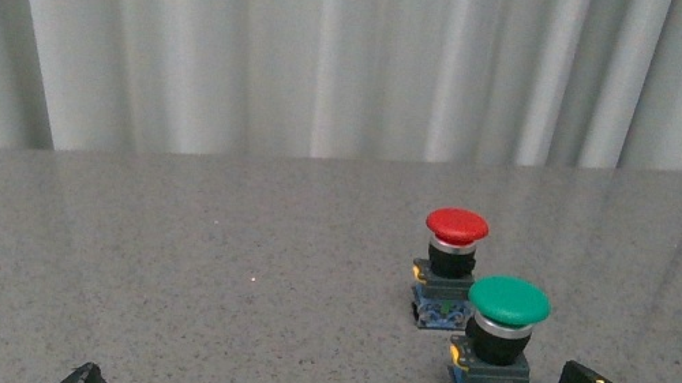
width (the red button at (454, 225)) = 0.04 m.
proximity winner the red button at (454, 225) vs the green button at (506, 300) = The green button.
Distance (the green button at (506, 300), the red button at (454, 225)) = 0.08 m.
